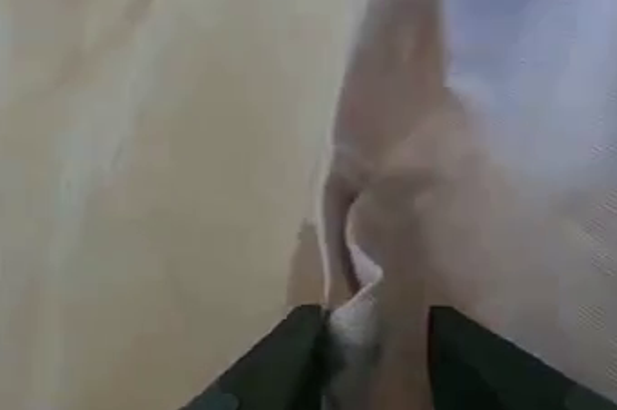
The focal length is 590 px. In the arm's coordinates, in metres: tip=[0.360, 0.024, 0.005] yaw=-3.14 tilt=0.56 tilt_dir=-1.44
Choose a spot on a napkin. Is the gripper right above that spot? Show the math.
Napkin: at (362, 289)
Where the gripper would land: (374, 333)
Offset right in the picture ≈ -0.002 m
Offset up in the picture ≈ 0.008 m
Picture right, in the arm's axes = (cos(yaw), sin(yaw)) = (cos(-3.14), sin(-3.14)) = (-1.000, -0.002)
Picture up, in the arm's axes = (-sin(yaw), cos(yaw)) = (0.002, -1.000)
Move = offset right · picture right + offset up · picture up = -0.002 · (-1.000, -0.002) + 0.008 · (0.002, -1.000) = (0.002, -0.008) m
Goal = tip + move = (0.360, 0.024) + (0.002, -0.008) = (0.362, 0.016) m
Distance to move = √(0.002² + (-0.008)²) = 0.008 m
Lined up (within 0.02 m)? 0.008 < 0.02, so yes
